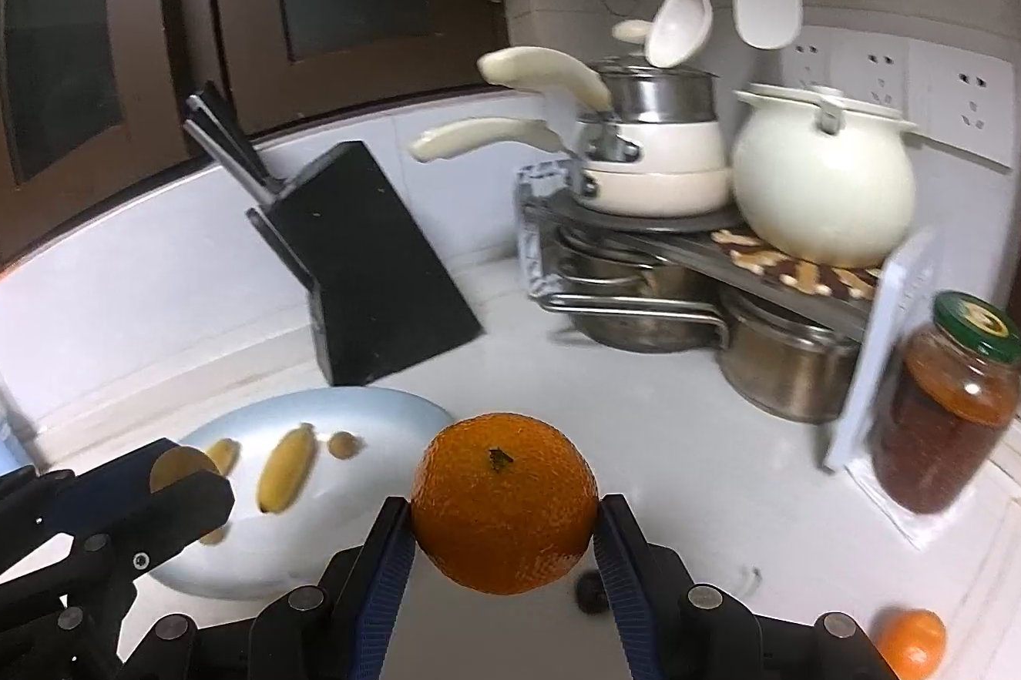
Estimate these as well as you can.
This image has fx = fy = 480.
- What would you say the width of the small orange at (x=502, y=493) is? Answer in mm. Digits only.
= 45
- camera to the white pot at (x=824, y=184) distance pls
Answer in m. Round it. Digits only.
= 0.25
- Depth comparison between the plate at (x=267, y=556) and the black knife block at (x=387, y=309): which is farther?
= black knife block
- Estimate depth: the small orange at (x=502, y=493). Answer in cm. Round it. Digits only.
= 10
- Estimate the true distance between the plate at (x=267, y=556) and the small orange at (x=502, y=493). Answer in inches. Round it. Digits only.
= 11
